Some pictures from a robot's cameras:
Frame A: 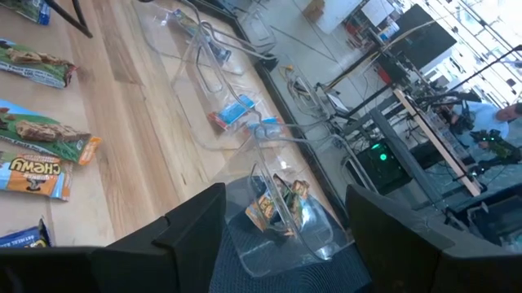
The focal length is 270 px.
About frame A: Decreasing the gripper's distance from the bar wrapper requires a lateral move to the left.
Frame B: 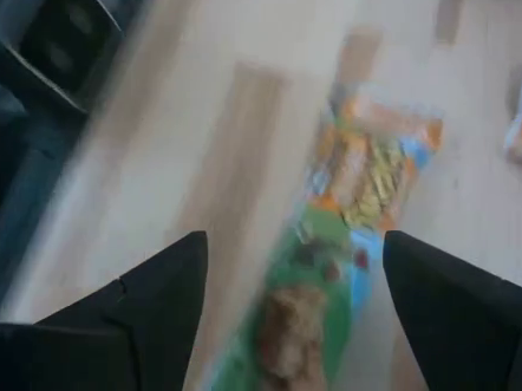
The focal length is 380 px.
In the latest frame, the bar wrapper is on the right.
